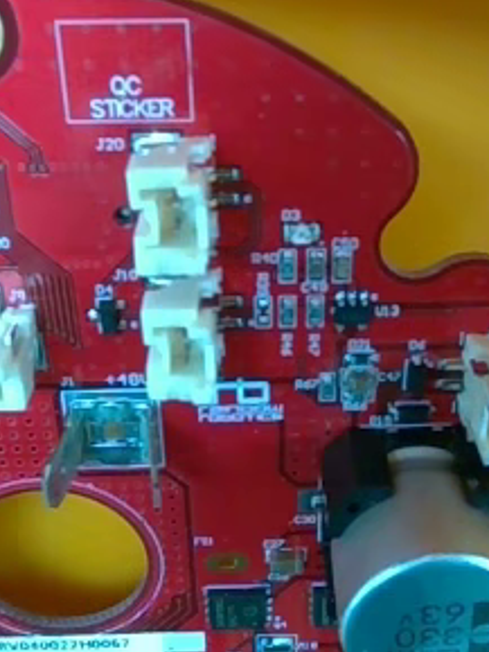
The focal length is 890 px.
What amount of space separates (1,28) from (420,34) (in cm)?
3.9

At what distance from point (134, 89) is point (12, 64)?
10mm

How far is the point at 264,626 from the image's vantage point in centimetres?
9.9

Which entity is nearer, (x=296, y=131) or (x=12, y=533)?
(x=296, y=131)

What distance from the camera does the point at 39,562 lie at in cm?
9.9

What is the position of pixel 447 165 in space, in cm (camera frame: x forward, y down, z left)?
(9.1, -1.6, -2.1)

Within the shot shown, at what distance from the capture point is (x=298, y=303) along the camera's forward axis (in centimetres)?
8.4

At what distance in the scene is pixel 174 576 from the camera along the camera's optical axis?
0.097 m

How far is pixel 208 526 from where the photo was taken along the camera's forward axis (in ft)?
0.308

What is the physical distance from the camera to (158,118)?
77 mm

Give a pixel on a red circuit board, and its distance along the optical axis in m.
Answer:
[104,339], 0.085 m

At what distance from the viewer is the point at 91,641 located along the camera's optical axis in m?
0.103

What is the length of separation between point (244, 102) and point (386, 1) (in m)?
0.021

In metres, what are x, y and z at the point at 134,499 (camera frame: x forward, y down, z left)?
(0.093, 0.018, 0.011)

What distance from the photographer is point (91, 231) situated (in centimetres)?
8.1
